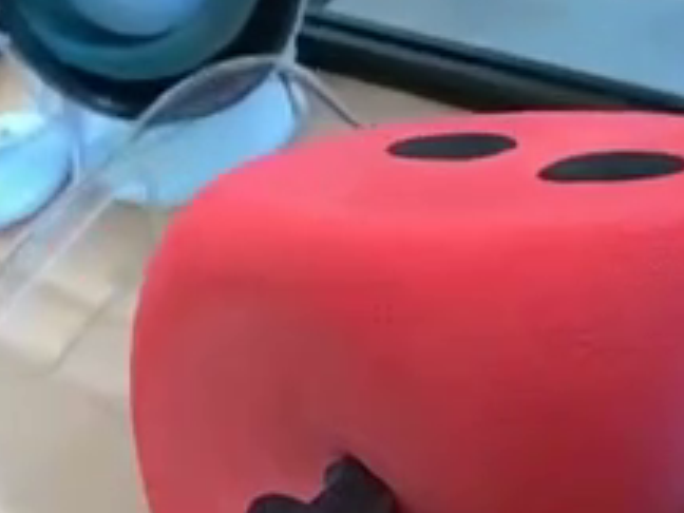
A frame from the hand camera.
Input: For this photo, is the surface at x=311, y=87 or the surface at x=565, y=242 closer to the camera?
Output: surface at x=565, y=242
Input: Give the depth of the surface at x=61, y=251 relative to the camera. Measure in cm.
Output: 46.1
Input: Which object lies further away from the lens, the surface at x=375, y=58 or the surface at x=460, y=463?
Output: surface at x=375, y=58
Input: From the surface at x=375, y=58, how far is the surface at x=311, y=87, in cm?
Output: 3.5
Input: Checking: how far is the surface at x=93, y=77 from my camera right now, in cm?
Output: 37.9
Input: Kindly provide the distance between the surface at x=565, y=242 and the surface at x=61, y=251. Measure in cm.
Output: 39.1
